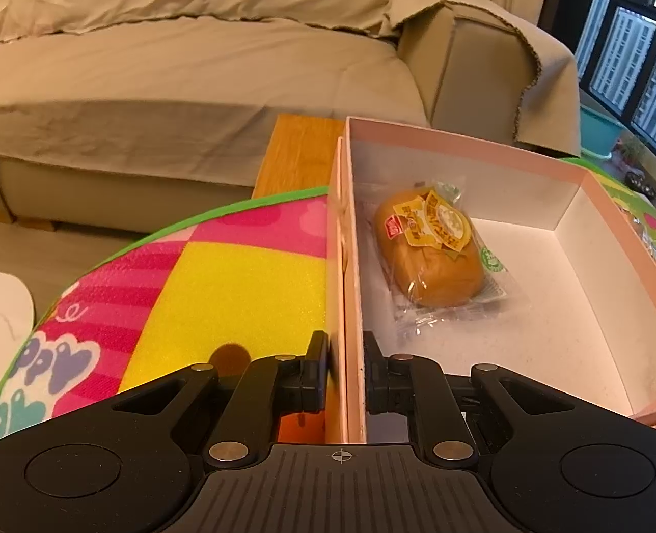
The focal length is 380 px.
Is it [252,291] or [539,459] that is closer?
[539,459]

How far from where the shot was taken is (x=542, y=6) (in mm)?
694

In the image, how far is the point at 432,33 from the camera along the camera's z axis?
592 mm

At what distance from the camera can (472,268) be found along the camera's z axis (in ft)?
0.637

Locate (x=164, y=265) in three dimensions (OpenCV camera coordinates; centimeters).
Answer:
(-9.8, 0.0, 21.4)

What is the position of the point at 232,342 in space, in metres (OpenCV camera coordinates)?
(-0.047, 0.037, 0.182)

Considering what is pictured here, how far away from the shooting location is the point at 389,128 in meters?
0.221

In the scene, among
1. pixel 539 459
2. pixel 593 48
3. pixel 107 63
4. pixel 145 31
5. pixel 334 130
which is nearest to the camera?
pixel 539 459

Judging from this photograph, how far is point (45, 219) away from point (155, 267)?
2.882 feet

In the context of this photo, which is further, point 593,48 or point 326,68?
point 593,48

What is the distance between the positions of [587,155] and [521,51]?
2.795 ft

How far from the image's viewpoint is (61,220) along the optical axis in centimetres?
80.0

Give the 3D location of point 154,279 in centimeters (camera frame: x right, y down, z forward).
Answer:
(-10.1, 0.8, 20.6)

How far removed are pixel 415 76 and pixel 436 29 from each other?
0.135 metres

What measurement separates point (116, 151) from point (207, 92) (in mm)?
234

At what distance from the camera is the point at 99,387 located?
0.155 m

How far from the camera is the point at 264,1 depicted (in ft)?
3.051

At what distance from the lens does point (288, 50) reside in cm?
72.8

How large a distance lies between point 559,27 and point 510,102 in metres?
0.502

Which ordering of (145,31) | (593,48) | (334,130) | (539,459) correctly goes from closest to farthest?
(539,459)
(334,130)
(145,31)
(593,48)

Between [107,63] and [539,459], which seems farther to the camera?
[107,63]

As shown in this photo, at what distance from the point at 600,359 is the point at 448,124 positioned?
53.7cm

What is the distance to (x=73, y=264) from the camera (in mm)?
788
